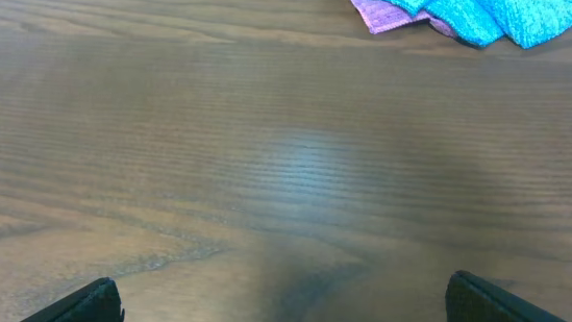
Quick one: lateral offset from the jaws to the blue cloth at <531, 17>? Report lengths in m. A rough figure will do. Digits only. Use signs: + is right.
0.19

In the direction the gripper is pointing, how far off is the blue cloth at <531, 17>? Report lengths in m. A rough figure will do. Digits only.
0.21

